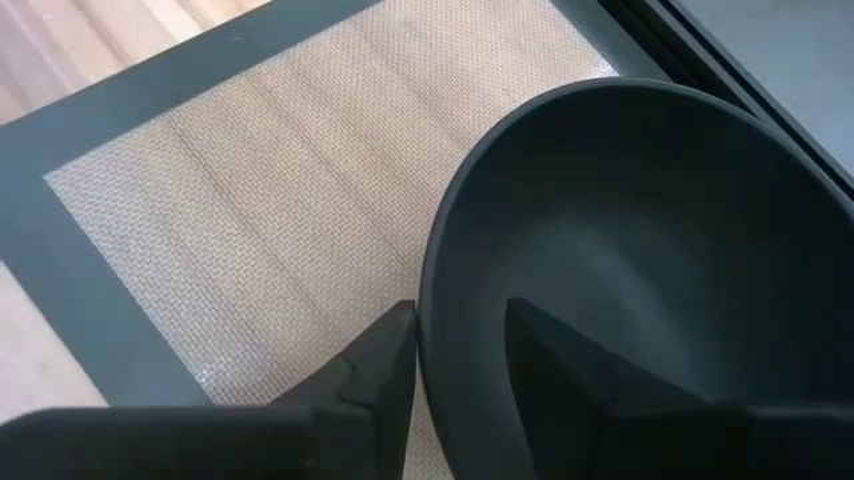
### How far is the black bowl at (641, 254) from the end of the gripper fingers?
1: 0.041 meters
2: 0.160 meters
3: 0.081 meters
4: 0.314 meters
3: 0.081 meters

